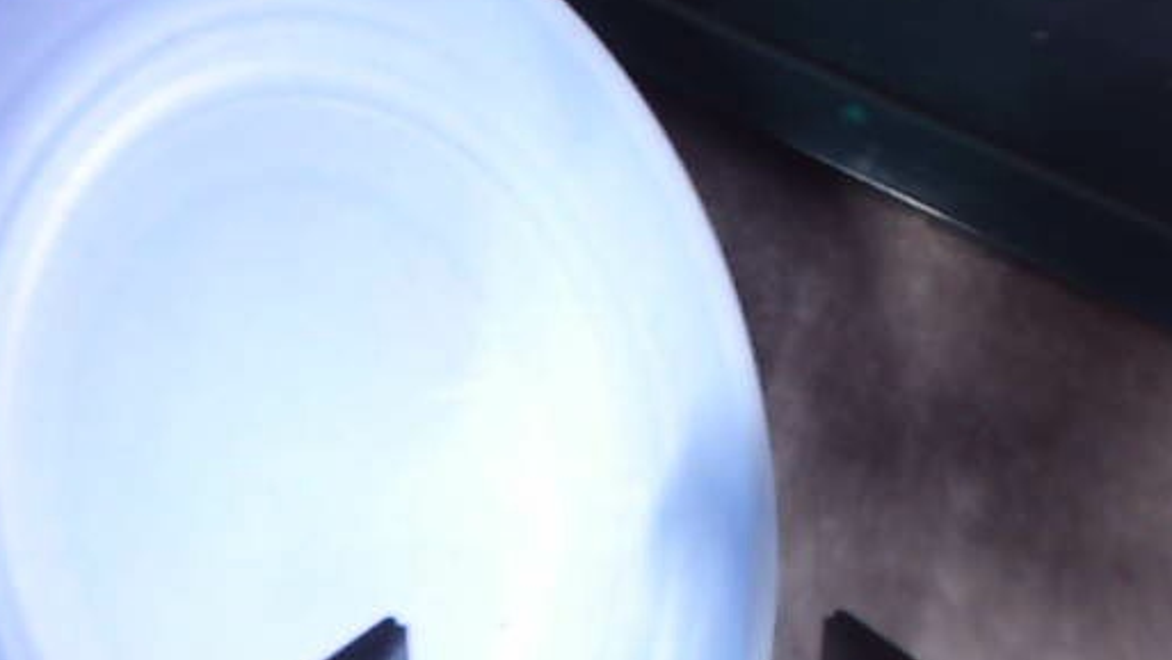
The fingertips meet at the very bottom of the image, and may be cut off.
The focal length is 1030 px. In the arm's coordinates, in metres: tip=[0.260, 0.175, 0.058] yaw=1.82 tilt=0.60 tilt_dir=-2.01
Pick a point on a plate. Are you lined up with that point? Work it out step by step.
Plate: pixel (295, 382)
Going straight down, the gripper lands at: (696, 612)
Error right in the image ≈ -0.077 m
Error up in the image ≈ 0.032 m
Image right, in the arm's axes = (cos(yaw), sin(yaw)) = (cos(1.82), sin(1.82)) = (-0.247, 0.969)
Image up, in the arm's axes = (-sin(yaw), cos(yaw)) = (-0.969, -0.247)
Move = error right × image right + error up × image up = -0.077 × (-0.247, 0.969) + 0.032 × (-0.969, -0.247) = (-0.012, -0.083) m
Goal = tip + move = (0.260, 0.175) + (-0.012, -0.083) = (0.248, 0.092) m
Distance to move = √((-0.012)² + (-0.083)²) = 0.084 m
Lined up (within 0.02 m)? 0.084 ≥ 0.02, so no
